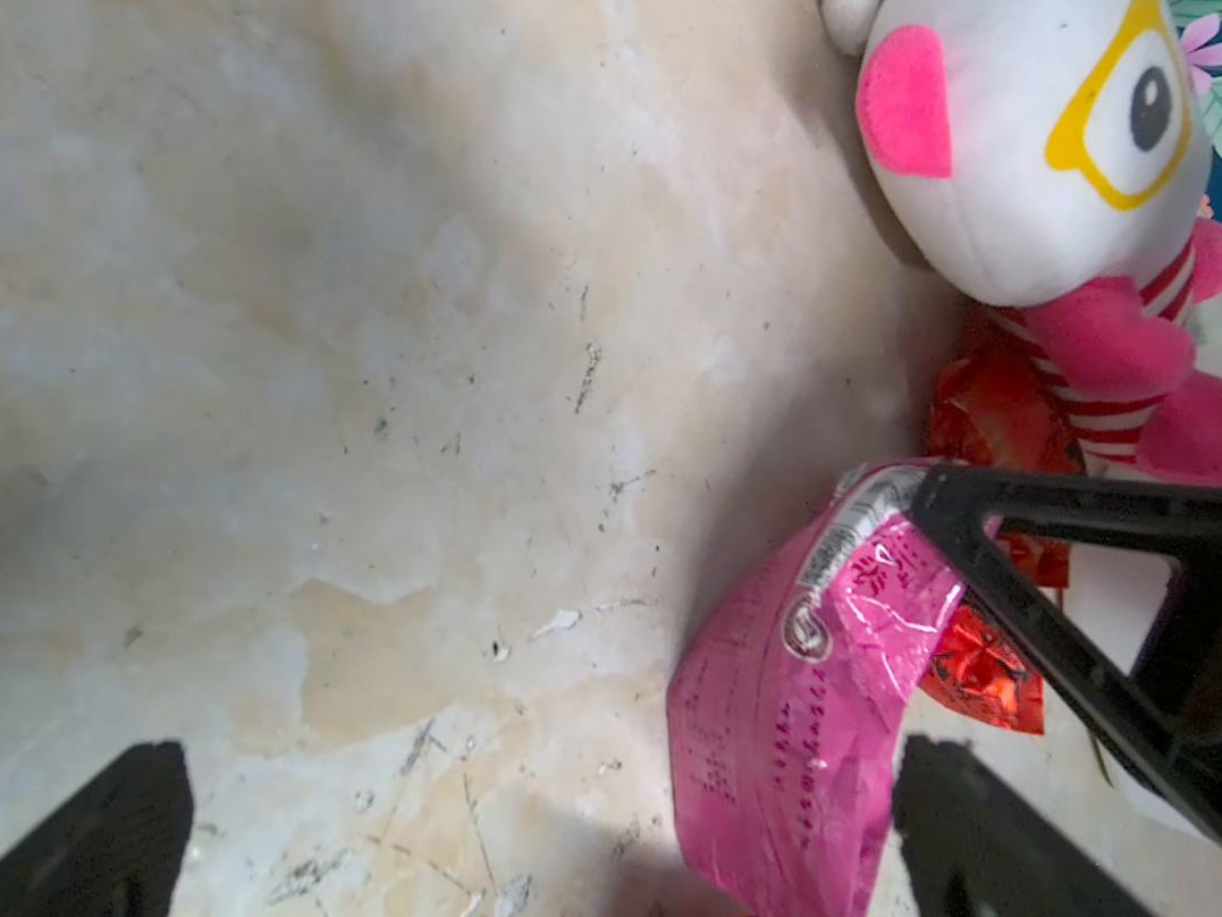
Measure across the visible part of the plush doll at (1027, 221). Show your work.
Actual size ~ 8.7 cm
Edge pixels: (923, 252), (1208, 168)
Apparent size = sqrt((1208 - 923)**2 + (252 - 168)**2) = 297 px
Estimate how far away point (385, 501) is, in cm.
15.5
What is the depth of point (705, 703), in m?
0.185
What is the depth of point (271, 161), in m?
0.146
